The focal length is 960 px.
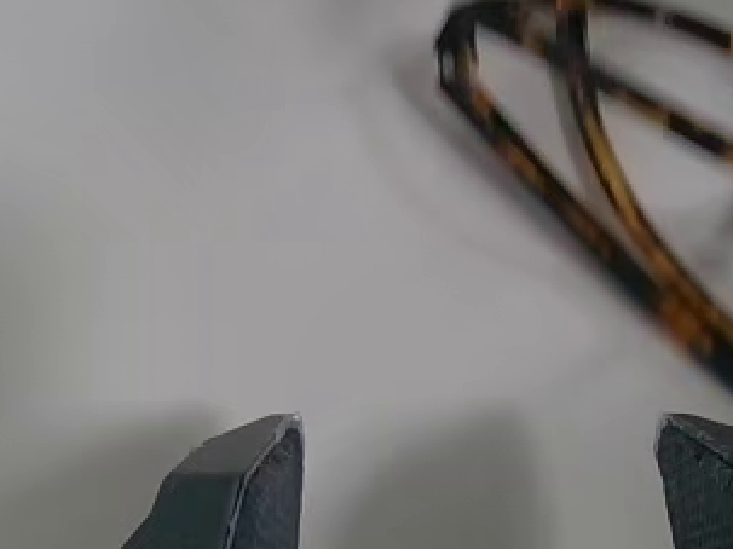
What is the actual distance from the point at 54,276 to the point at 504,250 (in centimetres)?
5.9

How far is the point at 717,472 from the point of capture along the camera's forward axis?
0.086 m

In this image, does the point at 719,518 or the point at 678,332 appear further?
the point at 678,332

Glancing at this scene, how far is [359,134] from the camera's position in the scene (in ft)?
0.451

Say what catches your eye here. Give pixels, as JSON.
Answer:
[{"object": "glasses", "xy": [726, 146]}]

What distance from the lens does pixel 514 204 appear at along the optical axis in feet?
0.440

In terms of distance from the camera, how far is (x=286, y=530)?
0.330ft

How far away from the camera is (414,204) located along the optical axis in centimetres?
13.3

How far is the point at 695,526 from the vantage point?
97 millimetres

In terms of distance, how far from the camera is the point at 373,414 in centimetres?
11.9

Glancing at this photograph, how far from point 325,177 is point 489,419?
4.1cm

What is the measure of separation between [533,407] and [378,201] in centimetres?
3.5

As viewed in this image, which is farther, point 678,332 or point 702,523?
point 678,332

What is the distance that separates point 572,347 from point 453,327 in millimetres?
16

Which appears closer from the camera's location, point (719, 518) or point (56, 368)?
point (719, 518)

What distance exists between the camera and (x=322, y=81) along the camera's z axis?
14.1 centimetres

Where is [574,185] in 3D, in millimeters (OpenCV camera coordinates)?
(29, -12, 135)

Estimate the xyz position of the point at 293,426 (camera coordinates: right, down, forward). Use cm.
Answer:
(-0.9, 1.8, 11.3)
